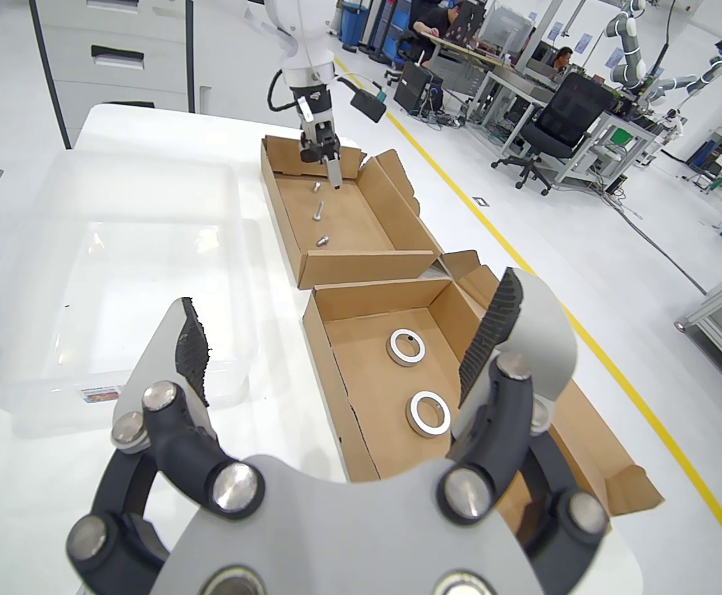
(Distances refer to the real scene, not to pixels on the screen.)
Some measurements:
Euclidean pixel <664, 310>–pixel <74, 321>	11.1 ft
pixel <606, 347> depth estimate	6.0 ft
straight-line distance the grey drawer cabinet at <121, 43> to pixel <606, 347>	8.5 ft
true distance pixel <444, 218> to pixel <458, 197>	1.4 ft
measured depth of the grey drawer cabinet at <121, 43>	2.4 ft
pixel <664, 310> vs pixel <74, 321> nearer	pixel <74, 321>
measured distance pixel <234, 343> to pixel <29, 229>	0.7 ft
